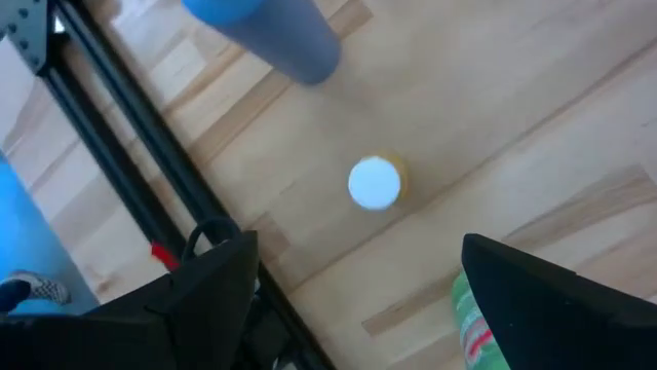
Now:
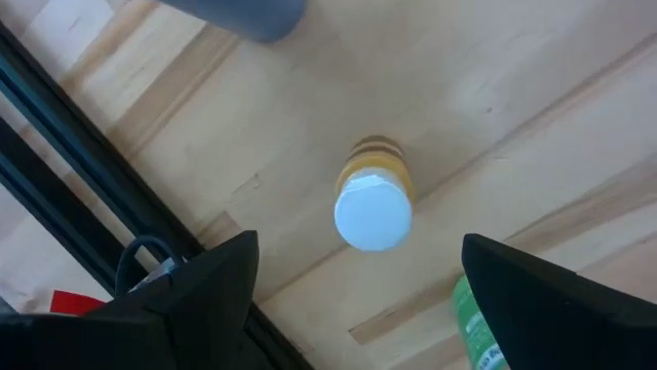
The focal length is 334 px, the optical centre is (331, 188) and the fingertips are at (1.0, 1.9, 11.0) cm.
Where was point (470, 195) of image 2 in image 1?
[468, 201]
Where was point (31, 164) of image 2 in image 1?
[129, 169]
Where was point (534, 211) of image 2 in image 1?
[529, 211]
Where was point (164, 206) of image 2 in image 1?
[222, 206]
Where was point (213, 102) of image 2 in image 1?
[268, 127]
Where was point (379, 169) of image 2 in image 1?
[383, 160]
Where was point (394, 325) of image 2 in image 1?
[401, 319]
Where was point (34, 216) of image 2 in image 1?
[126, 207]
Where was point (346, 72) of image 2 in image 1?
[369, 105]
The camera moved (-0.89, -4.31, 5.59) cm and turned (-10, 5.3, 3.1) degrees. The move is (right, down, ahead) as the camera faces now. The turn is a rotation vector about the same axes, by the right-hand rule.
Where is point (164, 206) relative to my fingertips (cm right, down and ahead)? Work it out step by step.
Match in image 1: (222, 206)
Lens distortion: small
Corrected for the turn = (222, 206) rotated by (10, -5.3, -3.1) degrees = (186, 154)
Parallax in y = 154 - 206 = -52 px
Pixels from centre = 154 - 188 = -34 px
Depth = (focal length · move down - pixels from centre · move ahead) / parallax = (334 · (-4.31) - (-34) · 5.59) / (-52) = (-1439.54 - (-190.06)) / (-52) = -1249.48 / (-52) = 24.0 cm
Right of the camera = (x - centre x) · depth / focal length = (164 - 331) · 24.0 / 334 = -12.0 cm
Down from the camera = (y - centre y) · depth / focal length = (206 - 188) · 24.0 / 334 = 1.3 cm
From the fingertips = (right, down, depth) - fingertips = (-12.0, 1.3, 24.0) - (1.0, 1.9, 11.0) = (-13.0, -0.6, 13.0) cm
Between the fingers? no
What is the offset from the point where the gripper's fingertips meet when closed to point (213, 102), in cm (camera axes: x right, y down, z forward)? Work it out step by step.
Match in image 1: (268, 127)
Lens distortion: small
Corrected for the turn = (268, 127) rotated by (10, -5.3, -3.1) degrees = (226, 67)
Parallax in y = 67 - 102 = -35 px
Pixels from centre = 67 - 188 = -121 px
Depth = (focal length · move down - pixels from centre · move ahead) / parallax = (334 · (-4.31) - (-121) · 5.59) / (-35) = (-1439.54 - (-676.39)) / (-35) = -763.15 / (-35) = 21.8 cm
Right of the camera = (x - centre x) · depth / focal length = (213 - 331) · 21.8 / 334 = -7.7 cm
Down from the camera = (y - centre y) · depth / focal length = (102 - 188) · 21.8 / 334 = -5.6 cm
From the fingertips = (right, down, depth) - fingertips = (-7.7, -5.6, 21.8) - (1.0, 1.9, 11.0) = (-8.7, -7.5, 10.8) cm
Between the fingers? no
